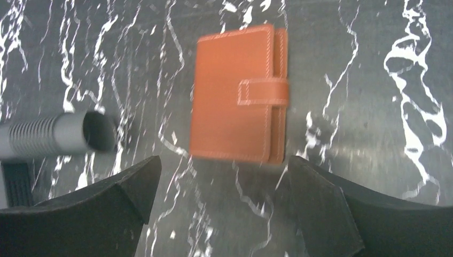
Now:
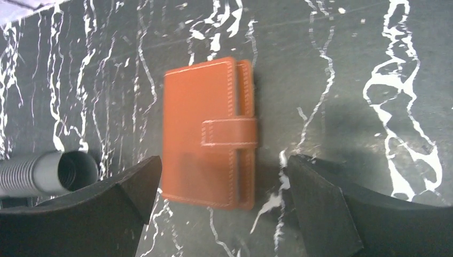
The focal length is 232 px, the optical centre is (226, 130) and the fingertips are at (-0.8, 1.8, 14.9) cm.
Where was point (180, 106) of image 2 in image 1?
[215, 69]
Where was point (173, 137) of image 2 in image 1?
[206, 98]
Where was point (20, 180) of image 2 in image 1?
[36, 139]
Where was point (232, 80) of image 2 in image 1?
[270, 46]
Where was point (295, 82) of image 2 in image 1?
[323, 53]
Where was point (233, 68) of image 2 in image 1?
[271, 35]
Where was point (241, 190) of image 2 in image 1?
[272, 146]
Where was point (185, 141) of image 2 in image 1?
[219, 100]
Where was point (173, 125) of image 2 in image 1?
[206, 87]
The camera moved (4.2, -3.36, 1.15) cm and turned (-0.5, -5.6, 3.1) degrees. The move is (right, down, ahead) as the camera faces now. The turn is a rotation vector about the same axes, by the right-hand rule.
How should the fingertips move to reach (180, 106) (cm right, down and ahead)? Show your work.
In image 1: (215, 69)
Lens distortion: small
Without the rotation = (215, 69) rotated by (0.5, 5.6, -3.1) degrees = (234, 67)
Disparity in x = 234 - 180 = 54 px
Pixels from centre = 234 - 226 = 8 px
Depth = (focal length × move right - pixels from centre × move ahead) / disparity = (232 × 4.2 - 8 × 1.15) / 54 = (974.4 - 9.2) / 54 = 965.2 / 54 = 17.9 cm
Right of the camera = (x - centre x) × depth / focal length = (180 - 226) × 17.9 / 232 = -3.5 cm
Down from the camera = (y - centre y) × depth / focal length = (106 - 130) × 17.9 / 232 = -1.9 cm
Offset = (right, down, depth) - fingertips = (-3.5, -1.9, 17.9) - (-0.8, 1.8, 14.9) = (-2.7, -3.7, 3.0) cm
Is that point where the fingertips would close? no
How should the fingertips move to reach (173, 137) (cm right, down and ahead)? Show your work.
In image 1: (206, 98)
Lens distortion: small
Without the rotation = (206, 98) rotated by (0.5, 5.6, -3.1) degrees = (227, 97)
Disparity in x = 227 - 173 = 54 px
Pixels from centre = 227 - 226 = 1 px
Depth = (focal length × move right - pixels from centre × move ahead) / disparity = (232 × 4.2 - 1 × 1.15) / 54 = (974.4 - 1.15) / 54 = 973.25 / 54 = 18.0 cm
Right of the camera = (x - centre x) × depth / focal length = (173 - 226) × 18.0 / 232 = -4.1 cm
Down from the camera = (y - centre y) × depth / focal length = (137 - 130) × 18.0 / 232 = 0.5 cm
Offset = (right, down, depth) - fingertips = (-4.1, 0.5, 18.0) - (-0.8, 1.8, 14.9) = (-3.3, -1.3, 3.1) cm
Is that point where the fingertips would close? no
